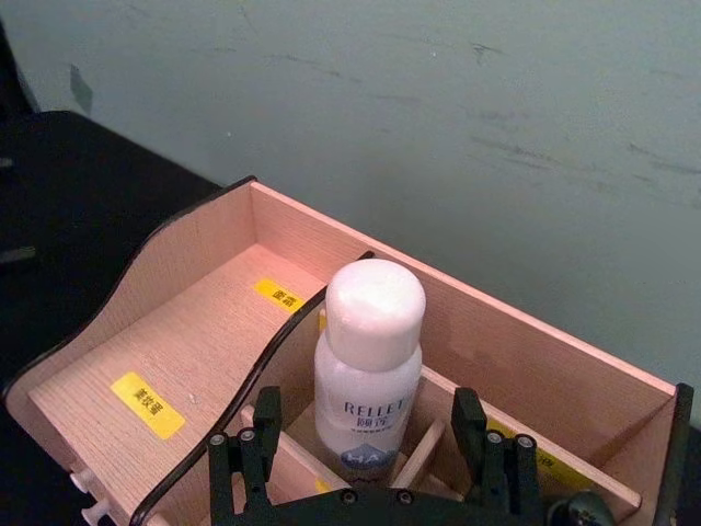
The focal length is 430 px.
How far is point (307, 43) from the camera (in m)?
0.359
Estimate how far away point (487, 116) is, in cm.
30.1
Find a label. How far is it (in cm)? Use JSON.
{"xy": [137, 395], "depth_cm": 23.4}
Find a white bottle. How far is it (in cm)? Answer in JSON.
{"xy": [368, 350], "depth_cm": 14.7}
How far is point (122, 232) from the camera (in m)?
0.471
